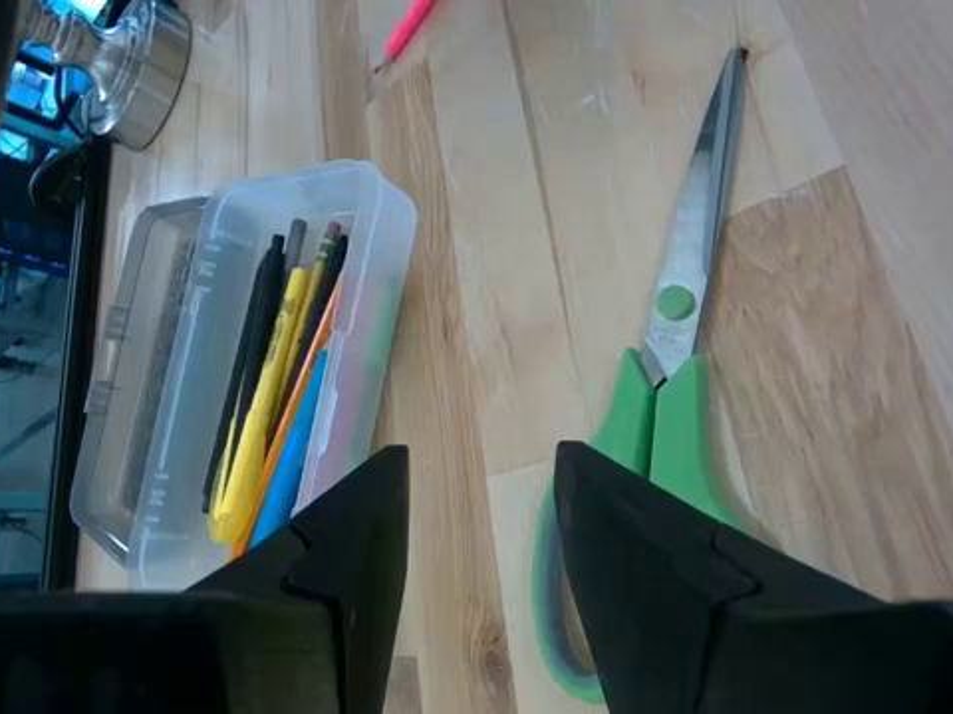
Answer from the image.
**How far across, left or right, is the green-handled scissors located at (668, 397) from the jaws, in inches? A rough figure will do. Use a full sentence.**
The horizontal offset in the image from the tool tip to the green-handled scissors located at (668, 397) is 2 in right.

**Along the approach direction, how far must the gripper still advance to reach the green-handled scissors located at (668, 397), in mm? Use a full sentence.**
For the fingertips to be even with the green-handled scissors located at (668, 397), the arm must advance 74 mm.

